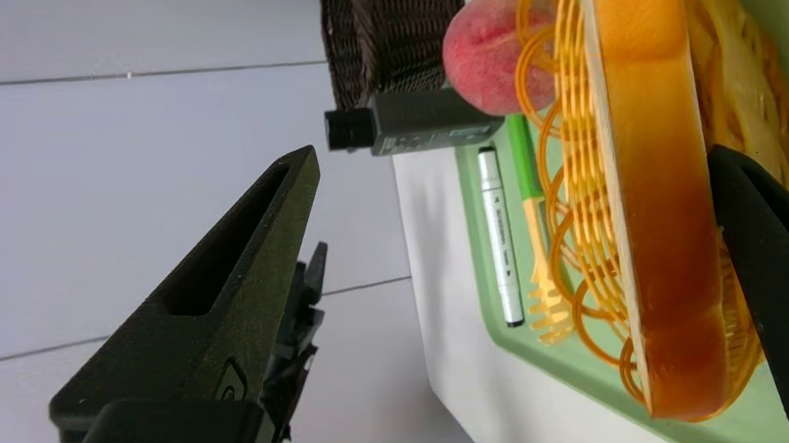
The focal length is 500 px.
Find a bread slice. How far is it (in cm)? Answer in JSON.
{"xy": [653, 150], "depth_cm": 10.1}
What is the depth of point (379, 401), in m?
0.879
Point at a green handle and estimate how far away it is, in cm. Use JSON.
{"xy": [523, 151], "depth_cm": 35.1}
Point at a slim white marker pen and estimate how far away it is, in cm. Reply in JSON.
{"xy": [493, 194], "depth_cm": 41.7}
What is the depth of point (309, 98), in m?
0.890
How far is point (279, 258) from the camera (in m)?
0.095
